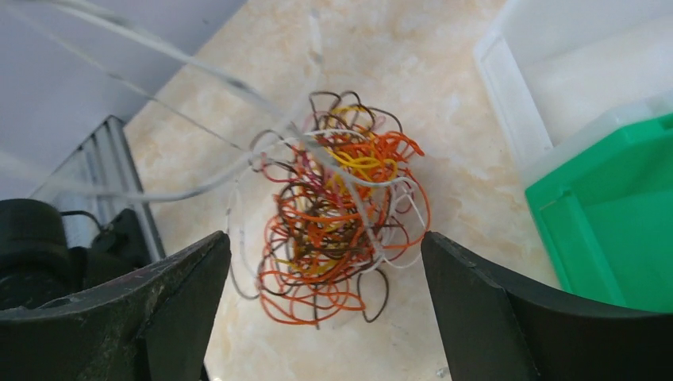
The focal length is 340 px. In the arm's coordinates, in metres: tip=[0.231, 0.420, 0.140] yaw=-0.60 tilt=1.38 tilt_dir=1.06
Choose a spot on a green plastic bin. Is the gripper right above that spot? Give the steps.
Green plastic bin: pixel (601, 200)
Spot straight below the gripper: (401, 293)
Error right in the image: about 0.133 m
Error up in the image: about 0.040 m
Image right, in the arm's axes = (cos(yaw), sin(yaw)) = (cos(-0.60), sin(-0.60)) = (0.825, -0.565)
Image up, in the arm's axes = (-sin(yaw), cos(yaw)) = (0.565, 0.825)
Move = error right * image right + error up * image up = 0.133 * (0.825, -0.565) + 0.040 * (0.565, 0.825) = (0.132, -0.042) m
Target = tip + move = (0.231, 0.420) + (0.132, -0.042) = (0.363, 0.378) m
Distance to move = sqrt(0.132^2 + (-0.042)^2) = 0.139 m
Lined up (within 0.02 m)? 0.139 >= 0.02, so no
